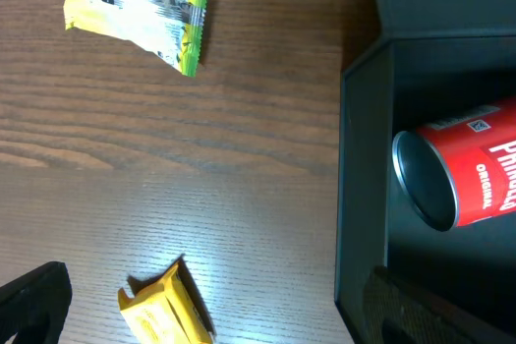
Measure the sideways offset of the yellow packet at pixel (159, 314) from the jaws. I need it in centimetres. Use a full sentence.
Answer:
With respect to the gripper tips, the lateral displacement of the yellow packet at pixel (159, 314) is 4.1 cm to the left.
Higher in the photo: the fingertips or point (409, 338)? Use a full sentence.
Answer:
In the photo, the fingertips appear higher than point (409, 338).
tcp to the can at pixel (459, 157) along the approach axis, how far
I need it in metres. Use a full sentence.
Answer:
Looking down the gripper's axis, the fingertips are behind the can at pixel (459, 157) by 0.087 m.
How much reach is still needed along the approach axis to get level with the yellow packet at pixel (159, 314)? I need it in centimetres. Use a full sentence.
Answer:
The fingertips would draw even with the yellow packet at pixel (159, 314) after a forward move of 9.9 cm.
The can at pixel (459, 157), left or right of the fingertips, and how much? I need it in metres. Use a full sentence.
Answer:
I need to move sideways to line up with the can at pixel (459, 157), and the move is 0.135 m to the right.
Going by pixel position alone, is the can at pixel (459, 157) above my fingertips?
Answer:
Yes.
